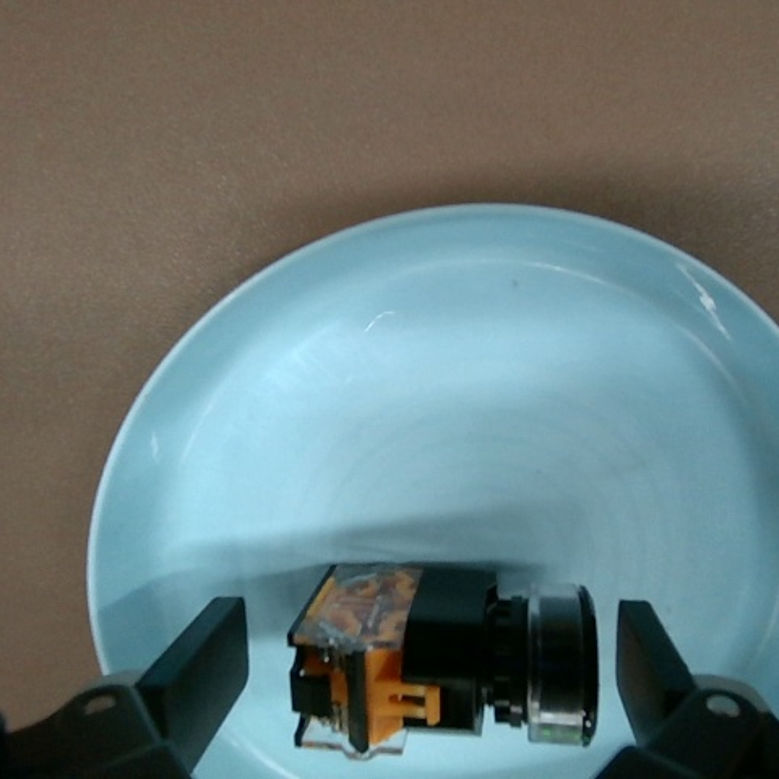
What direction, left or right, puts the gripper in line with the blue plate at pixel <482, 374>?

Right.

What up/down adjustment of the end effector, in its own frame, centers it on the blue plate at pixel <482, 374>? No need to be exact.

Up by 7cm.

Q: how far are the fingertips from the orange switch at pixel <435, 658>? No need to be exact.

3cm.

